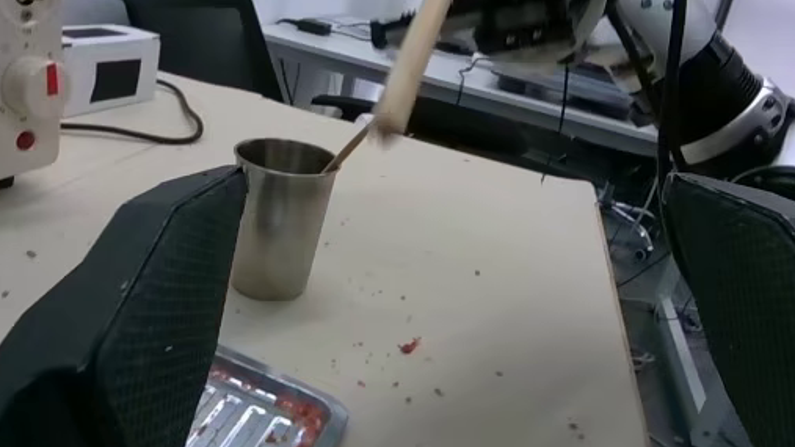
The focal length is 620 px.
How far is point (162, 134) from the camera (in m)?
0.601
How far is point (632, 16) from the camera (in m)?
0.311
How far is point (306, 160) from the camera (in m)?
0.388
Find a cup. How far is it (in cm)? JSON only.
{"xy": [287, 185], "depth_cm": 34.3}
